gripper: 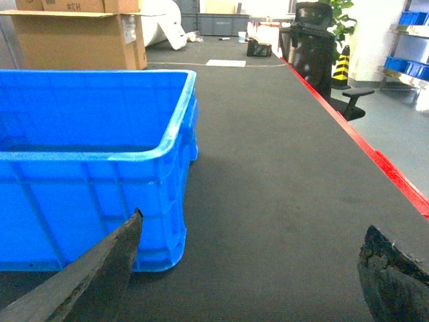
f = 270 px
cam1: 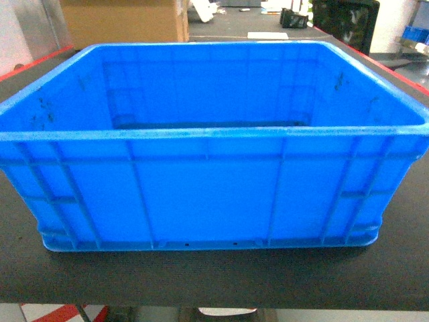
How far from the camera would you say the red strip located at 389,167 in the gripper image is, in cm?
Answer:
56
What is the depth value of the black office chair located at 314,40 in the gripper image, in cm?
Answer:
162
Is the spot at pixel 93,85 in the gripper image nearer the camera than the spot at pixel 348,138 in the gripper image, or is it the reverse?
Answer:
spot at pixel 93,85 in the gripper image
